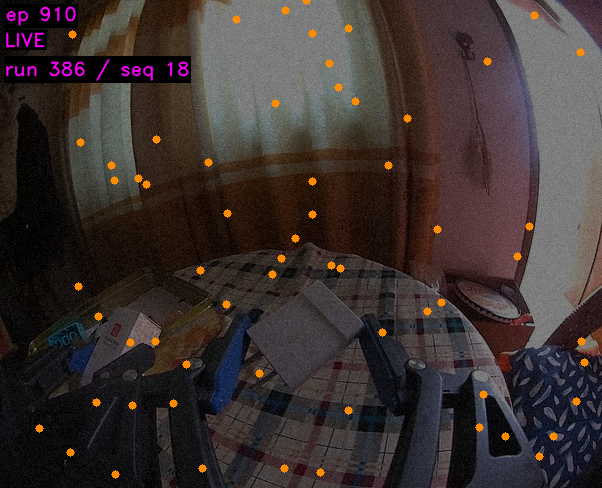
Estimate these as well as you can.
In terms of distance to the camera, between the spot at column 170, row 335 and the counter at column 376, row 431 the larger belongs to the spot at column 170, row 335.
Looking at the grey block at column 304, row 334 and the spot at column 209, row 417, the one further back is the spot at column 209, row 417.
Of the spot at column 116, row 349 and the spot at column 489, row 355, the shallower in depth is the spot at column 116, row 349.
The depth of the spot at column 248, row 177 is 64 centimetres.
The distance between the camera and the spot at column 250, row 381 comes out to 19 centimetres.
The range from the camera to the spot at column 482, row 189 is 56 centimetres.
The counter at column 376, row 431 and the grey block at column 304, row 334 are 11 centimetres apart.
